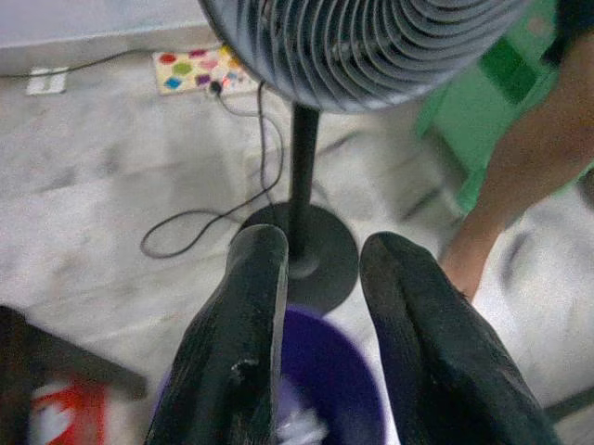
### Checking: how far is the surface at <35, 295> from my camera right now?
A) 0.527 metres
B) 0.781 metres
B) 0.781 metres

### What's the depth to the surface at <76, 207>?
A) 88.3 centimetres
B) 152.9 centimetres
A) 88.3 centimetres

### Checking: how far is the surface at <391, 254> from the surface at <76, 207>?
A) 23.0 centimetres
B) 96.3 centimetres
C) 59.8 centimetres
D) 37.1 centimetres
B) 96.3 centimetres

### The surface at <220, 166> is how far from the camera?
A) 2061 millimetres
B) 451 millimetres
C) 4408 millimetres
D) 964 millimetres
D) 964 millimetres

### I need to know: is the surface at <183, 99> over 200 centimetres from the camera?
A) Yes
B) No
B) No

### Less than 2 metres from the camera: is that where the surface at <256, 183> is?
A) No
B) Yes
B) Yes

